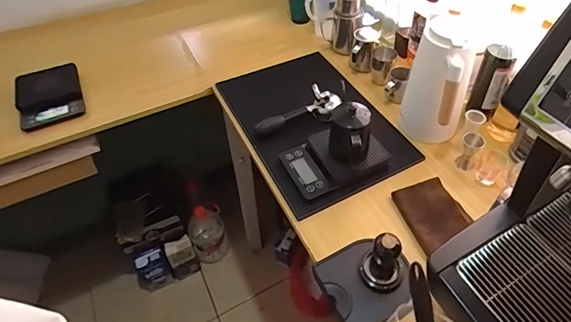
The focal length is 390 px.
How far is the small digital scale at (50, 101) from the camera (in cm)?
90.2
